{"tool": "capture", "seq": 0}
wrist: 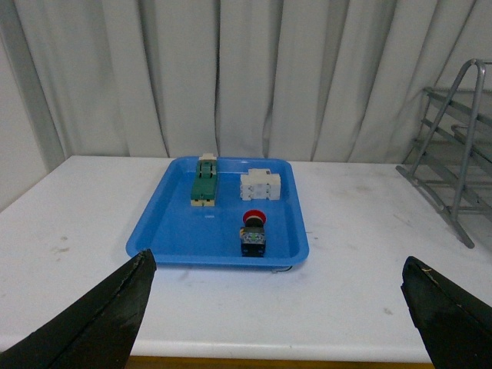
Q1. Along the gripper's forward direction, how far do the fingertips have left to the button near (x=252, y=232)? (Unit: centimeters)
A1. 28.9

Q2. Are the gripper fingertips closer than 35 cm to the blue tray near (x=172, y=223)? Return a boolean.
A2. false

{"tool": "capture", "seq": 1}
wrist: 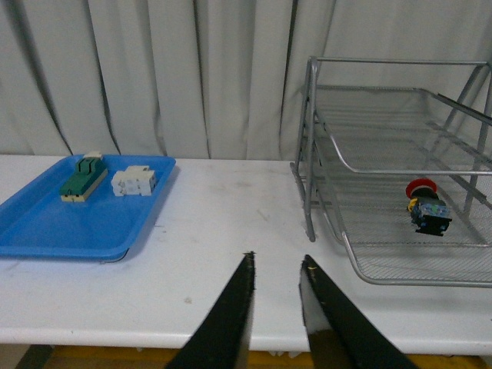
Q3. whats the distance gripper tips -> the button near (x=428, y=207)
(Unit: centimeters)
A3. 33.6

